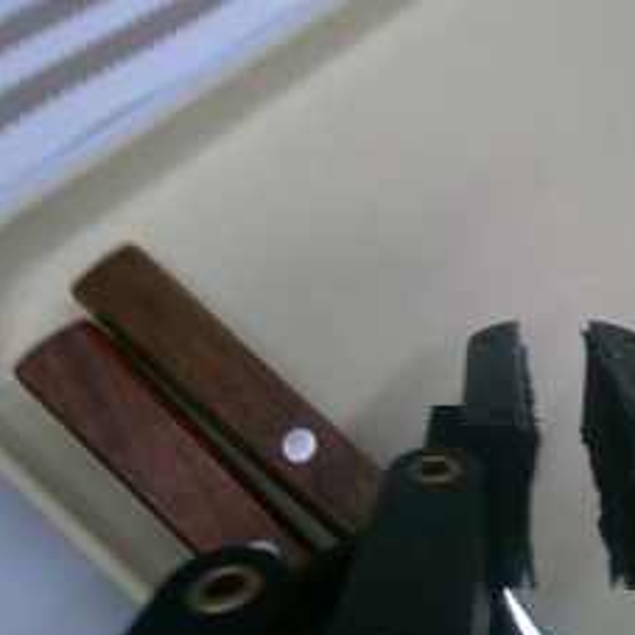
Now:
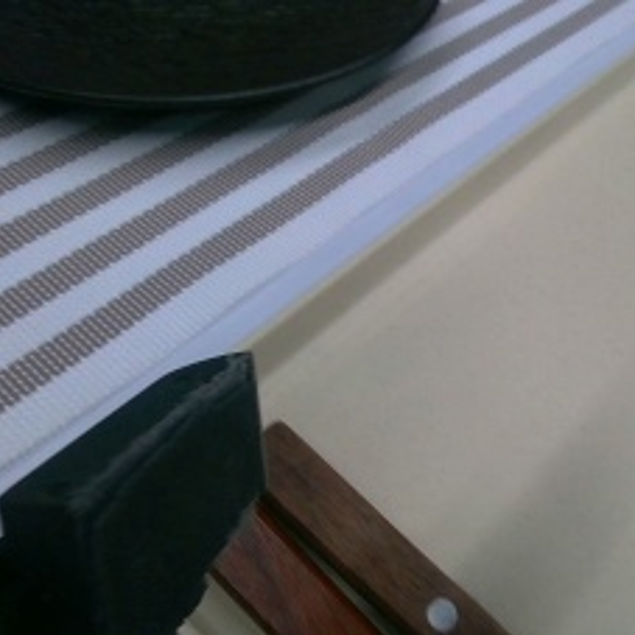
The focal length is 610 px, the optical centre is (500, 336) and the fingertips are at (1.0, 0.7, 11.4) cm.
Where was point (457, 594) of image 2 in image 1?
[319, 425]
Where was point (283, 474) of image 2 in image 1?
[131, 297]
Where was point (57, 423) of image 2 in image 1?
out of view
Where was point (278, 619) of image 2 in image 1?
[113, 450]
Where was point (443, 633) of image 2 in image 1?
[298, 464]
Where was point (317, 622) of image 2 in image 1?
[159, 453]
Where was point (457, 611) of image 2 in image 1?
[316, 441]
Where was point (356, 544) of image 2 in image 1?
[207, 371]
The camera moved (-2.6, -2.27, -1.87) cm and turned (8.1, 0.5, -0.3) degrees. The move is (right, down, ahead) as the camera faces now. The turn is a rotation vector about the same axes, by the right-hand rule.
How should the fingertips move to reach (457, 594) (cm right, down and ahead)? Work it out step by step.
Same point in image 1: (319, 425)
Lens distortion: small
Corrected for the turn = (319, 425) rotated by (-8.1, -0.5, 0.3) degrees = (307, 515)
Parallax in x = 307 - 457 = -150 px
Pixels from centre = 307 - 500 = -193 px
Depth = (focal length * move right - pixels from centre * move ahead) / parallax = (610 * (-2.6) - (-193) * (-1.87)) / (-150) = (-1586 - 360.91) / (-150) = -1946.91 / (-150) = 13.0 cm
Right of the camera = (x - centre x) * depth / focal length = (457 - 500) * 13.0 / 610 = -0.9 cm
Down from the camera = (y - centre y) * depth / focal length = (594 - 336) * 13.0 / 610 = 5.5 cm
From the fingertips = (right, down, depth) - fingertips = (-0.9, 5.5, 13.0) - (1.0, 0.7, 11.4) = (-1.9, 4.8, 1.6) cm
Between the fingers? no
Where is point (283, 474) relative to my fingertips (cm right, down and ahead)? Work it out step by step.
Same point in image 1: (131, 297)
Lens distortion: small
Corrected for the turn = (131, 297) rotated by (-8.1, -0.5, 0.3) degrees = (123, 381)
Parallax in x = 123 - 283 = -160 px
Pixels from centre = 123 - 500 = -377 px
Depth = (focal length * move right - pixels from centre * move ahead) / parallax = (610 * (-2.6) - (-377) * (-1.87)) / (-160) = (-1586 - 704.99) / (-160) = -2290.99 / (-160) = 14.3 cm
Right of the camera = (x - centre x) * depth / focal length = (283 - 500) * 14.3 / 610 = -5.1 cm
Down from the camera = (y - centre y) * depth / focal length = (474 - 336) * 14.3 / 610 = 3.2 cm
From the fingertips = (right, down, depth) - fingertips = (-5.1, 3.2, 14.3) - (1.0, 0.7, 11.4) = (-6.1, 2.5, 2.9) cm
Between the fingers? no
